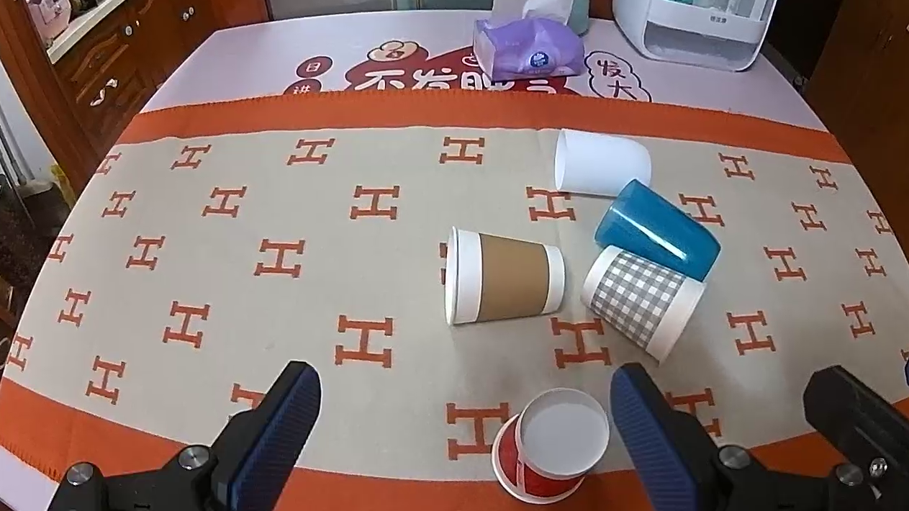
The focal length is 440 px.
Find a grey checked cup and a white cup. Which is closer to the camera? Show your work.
Grey checked cup: at (640, 303), depth ≈ 31.3 cm
White cup: at (601, 161), depth ≈ 41.7 cm
Compare the depths: 31.3 < 41.7
Closer: grey checked cup
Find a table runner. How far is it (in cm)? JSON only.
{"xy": [206, 252], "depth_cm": 39.9}
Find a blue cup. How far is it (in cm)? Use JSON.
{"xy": [658, 234], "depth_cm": 35.6}
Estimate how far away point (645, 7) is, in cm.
58.5
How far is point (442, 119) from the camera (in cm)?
52.8
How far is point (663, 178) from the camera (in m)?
0.477
